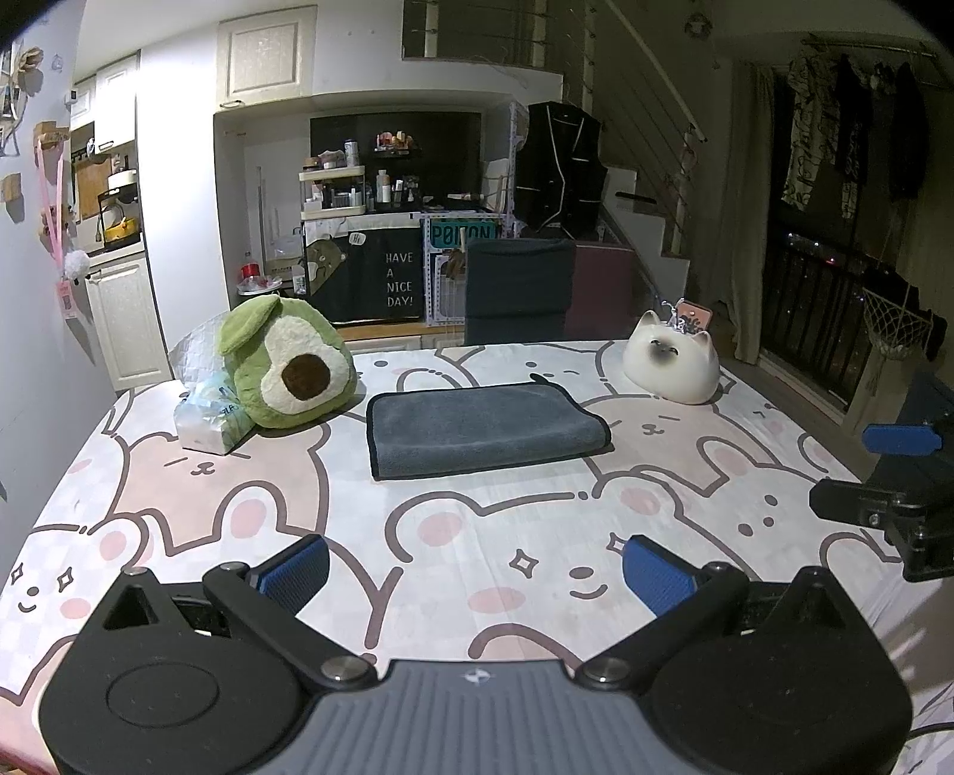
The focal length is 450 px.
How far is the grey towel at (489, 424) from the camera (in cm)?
60.2
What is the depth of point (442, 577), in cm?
39.5
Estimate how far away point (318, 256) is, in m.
2.053
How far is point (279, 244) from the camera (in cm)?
226.3
